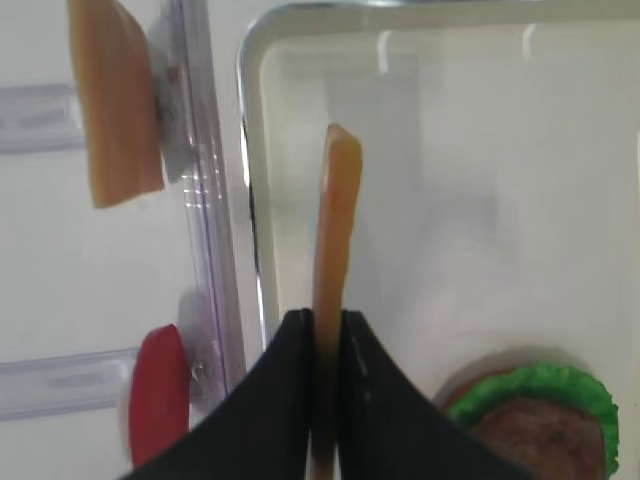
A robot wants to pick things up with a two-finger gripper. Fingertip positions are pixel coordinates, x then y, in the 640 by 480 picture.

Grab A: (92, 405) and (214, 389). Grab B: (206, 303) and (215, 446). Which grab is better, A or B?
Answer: A

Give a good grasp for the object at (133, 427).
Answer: [[116, 406], [192, 394]]

